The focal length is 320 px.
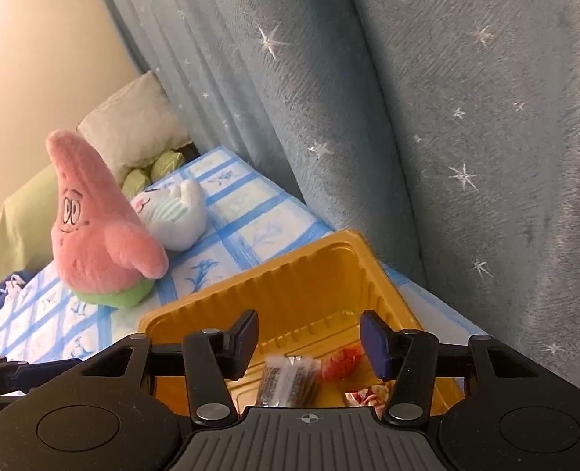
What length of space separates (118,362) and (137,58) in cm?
162.1

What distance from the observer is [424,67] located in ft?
0.74

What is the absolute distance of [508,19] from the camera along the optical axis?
0.439ft

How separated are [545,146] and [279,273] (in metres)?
0.23

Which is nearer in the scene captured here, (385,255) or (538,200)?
(538,200)

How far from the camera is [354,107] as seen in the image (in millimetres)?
272

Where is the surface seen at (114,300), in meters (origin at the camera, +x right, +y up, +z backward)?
(-0.226, -0.082, -0.372)

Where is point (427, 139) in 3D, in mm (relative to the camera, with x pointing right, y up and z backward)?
(128, 91, -279)

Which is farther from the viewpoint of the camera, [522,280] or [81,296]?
[81,296]

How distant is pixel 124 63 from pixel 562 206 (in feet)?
5.53

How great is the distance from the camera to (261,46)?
237 millimetres

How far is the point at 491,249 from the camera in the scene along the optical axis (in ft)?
0.94

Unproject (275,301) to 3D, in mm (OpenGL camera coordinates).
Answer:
(-13, -57, -279)

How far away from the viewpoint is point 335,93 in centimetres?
25.7

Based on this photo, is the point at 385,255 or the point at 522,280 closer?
the point at 522,280

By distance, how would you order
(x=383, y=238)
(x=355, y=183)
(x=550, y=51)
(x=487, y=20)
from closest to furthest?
(x=550, y=51)
(x=487, y=20)
(x=355, y=183)
(x=383, y=238)

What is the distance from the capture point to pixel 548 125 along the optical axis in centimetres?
14.7

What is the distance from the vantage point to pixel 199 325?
0.909ft

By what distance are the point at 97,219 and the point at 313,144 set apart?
26.8 cm

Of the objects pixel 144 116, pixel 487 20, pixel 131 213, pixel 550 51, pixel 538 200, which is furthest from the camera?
pixel 144 116

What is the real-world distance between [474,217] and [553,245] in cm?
12.9

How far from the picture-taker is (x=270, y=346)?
0.29 m

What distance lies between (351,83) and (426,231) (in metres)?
0.20
